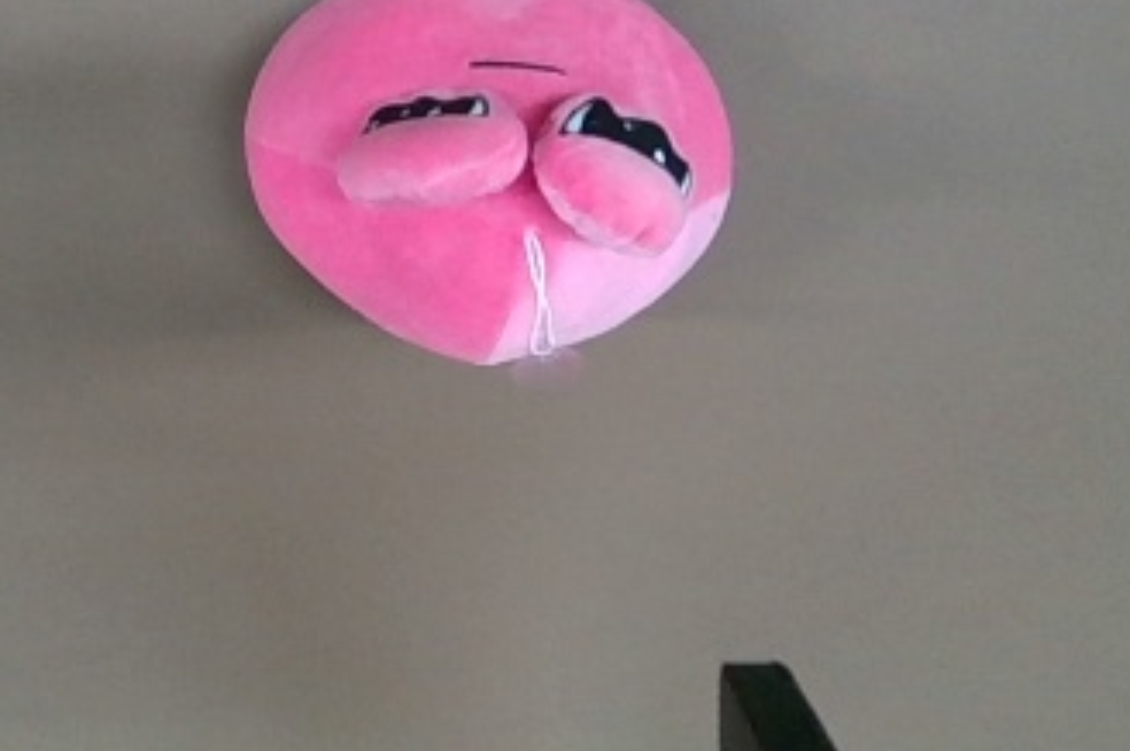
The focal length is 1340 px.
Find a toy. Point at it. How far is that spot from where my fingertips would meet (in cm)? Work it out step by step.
Where the fingertips would meet: at (327, 691), depth ≈ 16.4 cm
Toy: at (487, 139), depth ≈ 41.6 cm
Forward = object depth - fingertip depth = 41.6 - 16.4 = 25.2 cm
Right of the fingertips ≈ 3.3 cm
Down from the fingertips ≈ -8.0 cm
Straight-line distance = √(forward² + right² + down²) = √(25.2² + 3.3² + (-8.0)²) = 26.6 cm
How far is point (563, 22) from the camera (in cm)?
49.0
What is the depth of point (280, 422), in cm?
63.8
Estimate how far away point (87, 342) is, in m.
0.63
